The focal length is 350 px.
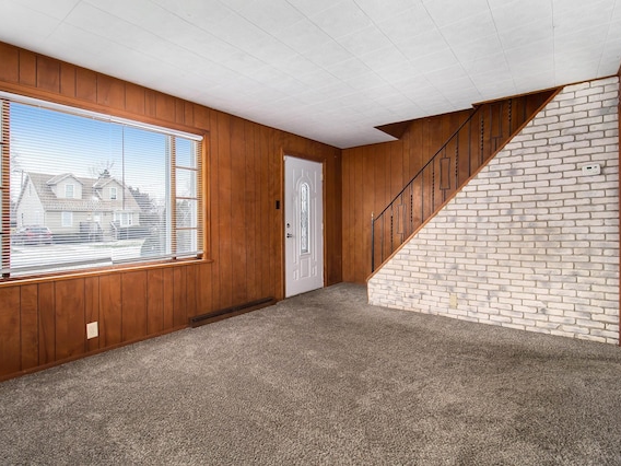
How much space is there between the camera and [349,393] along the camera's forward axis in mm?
2347

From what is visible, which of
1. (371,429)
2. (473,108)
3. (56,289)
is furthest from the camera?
(473,108)

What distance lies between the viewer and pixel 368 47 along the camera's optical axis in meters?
2.71

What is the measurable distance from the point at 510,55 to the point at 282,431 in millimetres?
3291

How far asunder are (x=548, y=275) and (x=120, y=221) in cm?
431

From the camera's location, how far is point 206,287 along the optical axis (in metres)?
4.00

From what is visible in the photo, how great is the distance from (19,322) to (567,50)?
4.82 meters

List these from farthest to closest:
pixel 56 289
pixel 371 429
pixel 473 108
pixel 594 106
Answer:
1. pixel 473 108
2. pixel 594 106
3. pixel 56 289
4. pixel 371 429

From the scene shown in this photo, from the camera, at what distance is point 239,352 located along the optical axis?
10.1 feet

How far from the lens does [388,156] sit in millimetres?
5833

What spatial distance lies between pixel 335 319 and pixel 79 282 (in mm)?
2636

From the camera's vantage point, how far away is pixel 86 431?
1926 millimetres

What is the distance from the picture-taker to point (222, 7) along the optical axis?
2153mm

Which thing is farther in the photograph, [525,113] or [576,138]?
[525,113]

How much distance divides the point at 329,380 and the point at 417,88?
291cm

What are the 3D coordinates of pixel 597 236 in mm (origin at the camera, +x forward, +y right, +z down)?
(3369, 2738, 37)

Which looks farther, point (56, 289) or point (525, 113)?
point (525, 113)

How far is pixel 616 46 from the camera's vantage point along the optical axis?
9.00 ft

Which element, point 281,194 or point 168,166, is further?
point 281,194

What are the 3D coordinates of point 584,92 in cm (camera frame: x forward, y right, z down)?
(344, 267, -137)

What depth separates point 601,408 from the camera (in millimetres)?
2164

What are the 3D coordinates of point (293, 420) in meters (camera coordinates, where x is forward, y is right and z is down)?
(2.03, -0.10, 1.10)

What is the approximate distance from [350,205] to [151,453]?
513 cm
